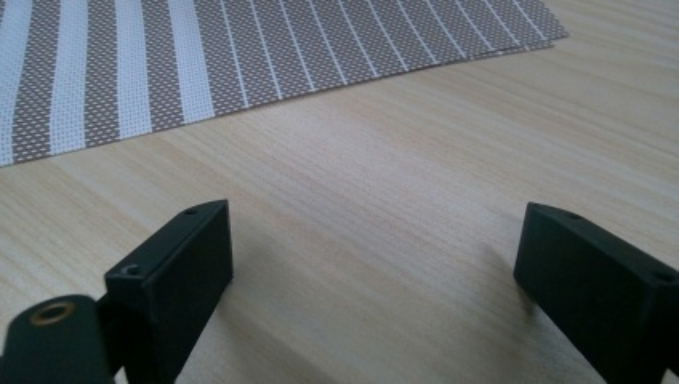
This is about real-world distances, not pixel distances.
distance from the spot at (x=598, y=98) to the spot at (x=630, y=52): 3 cm.
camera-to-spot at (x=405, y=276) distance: 10 cm.
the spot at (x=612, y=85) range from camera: 14 cm.
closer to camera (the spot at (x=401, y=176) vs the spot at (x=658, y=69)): The spot at (x=401, y=176).
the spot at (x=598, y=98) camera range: 13 cm.
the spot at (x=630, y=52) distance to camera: 15 cm.
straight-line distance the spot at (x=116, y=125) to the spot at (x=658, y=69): 21 cm.
